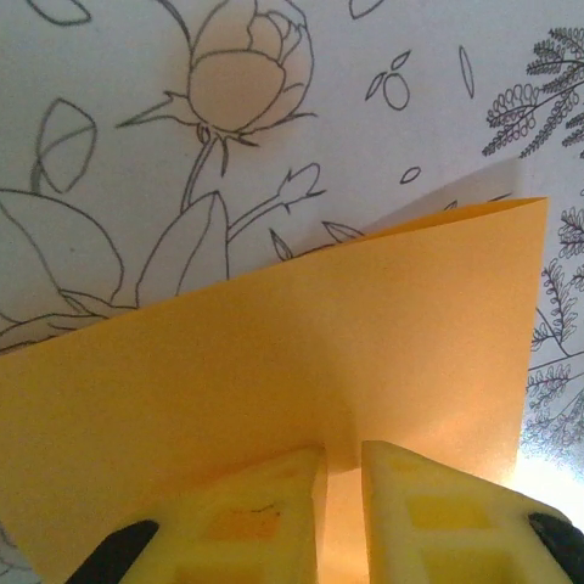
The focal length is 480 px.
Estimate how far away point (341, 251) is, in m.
0.077
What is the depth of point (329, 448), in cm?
9.0
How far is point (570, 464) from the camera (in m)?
0.150
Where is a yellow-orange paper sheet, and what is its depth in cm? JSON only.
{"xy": [391, 335], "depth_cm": 8.7}
